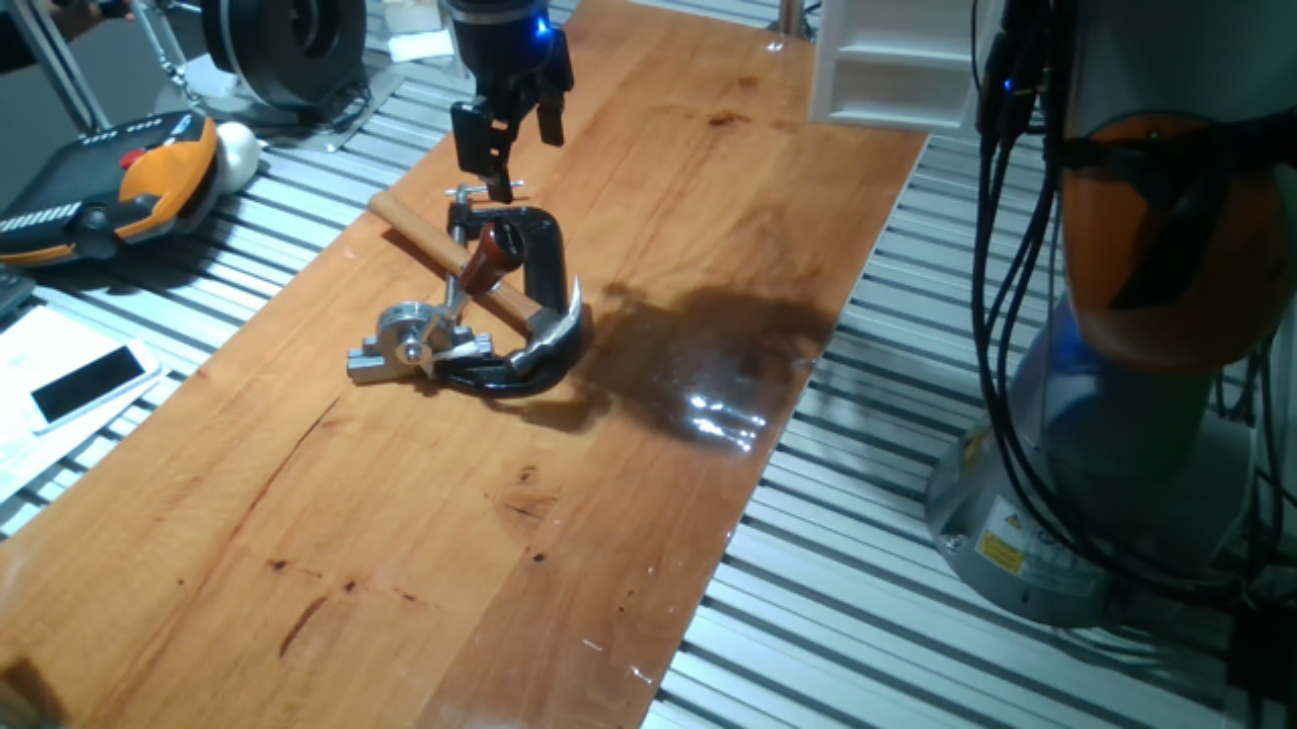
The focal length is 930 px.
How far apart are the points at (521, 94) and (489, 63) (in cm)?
4.3
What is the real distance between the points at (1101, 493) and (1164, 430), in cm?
6.0
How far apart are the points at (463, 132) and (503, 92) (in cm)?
4.7
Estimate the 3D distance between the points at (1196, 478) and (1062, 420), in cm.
10.0
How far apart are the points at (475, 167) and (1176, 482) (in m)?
0.579
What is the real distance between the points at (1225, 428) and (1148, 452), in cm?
6.5
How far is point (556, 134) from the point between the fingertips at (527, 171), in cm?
4.5
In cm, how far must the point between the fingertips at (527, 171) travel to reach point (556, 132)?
4.6
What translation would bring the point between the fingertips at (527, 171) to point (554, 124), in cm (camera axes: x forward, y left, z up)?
0.4, -2.4, 4.3
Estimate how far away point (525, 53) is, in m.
0.724
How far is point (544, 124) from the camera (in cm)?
85.5
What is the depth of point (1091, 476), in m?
0.654
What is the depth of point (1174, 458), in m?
0.645
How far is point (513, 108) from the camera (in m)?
0.764
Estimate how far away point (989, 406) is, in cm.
71.9
